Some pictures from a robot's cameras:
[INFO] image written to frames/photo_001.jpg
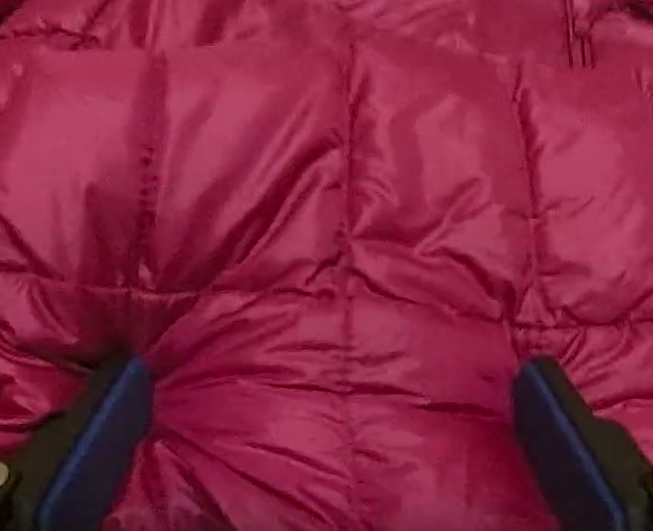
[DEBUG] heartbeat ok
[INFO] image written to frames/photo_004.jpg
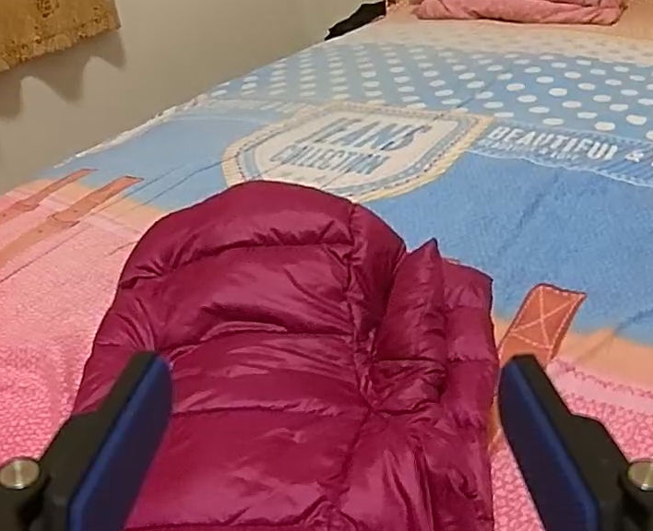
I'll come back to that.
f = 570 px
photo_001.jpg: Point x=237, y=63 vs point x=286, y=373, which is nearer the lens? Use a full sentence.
Out of point x=237, y=63 and point x=286, y=373, closest to the camera is point x=286, y=373.
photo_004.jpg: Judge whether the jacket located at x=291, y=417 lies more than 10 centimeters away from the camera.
yes
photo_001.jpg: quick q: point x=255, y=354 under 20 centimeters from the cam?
yes
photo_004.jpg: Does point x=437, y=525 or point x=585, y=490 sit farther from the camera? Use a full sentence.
Of point x=437, y=525 and point x=585, y=490, the more distant from the viewpoint is point x=437, y=525.
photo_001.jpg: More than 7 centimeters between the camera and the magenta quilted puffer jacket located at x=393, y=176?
yes
